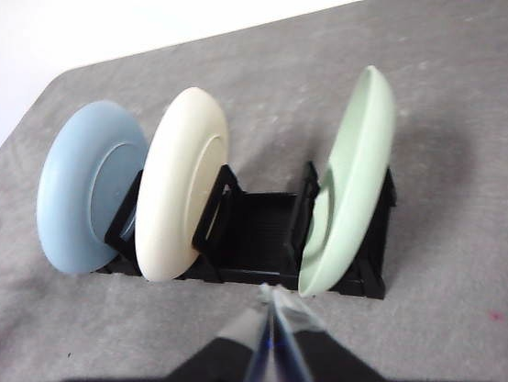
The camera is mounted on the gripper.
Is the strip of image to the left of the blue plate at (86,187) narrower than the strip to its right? yes
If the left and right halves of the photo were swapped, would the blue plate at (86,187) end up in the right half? yes
